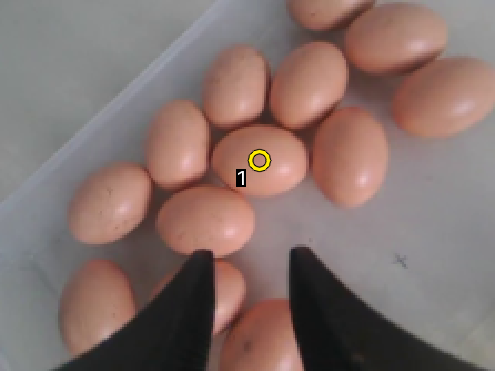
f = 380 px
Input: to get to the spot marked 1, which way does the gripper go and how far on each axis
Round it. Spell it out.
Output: Right one centimetre, then up zero centimetres, then forward ten centimetres
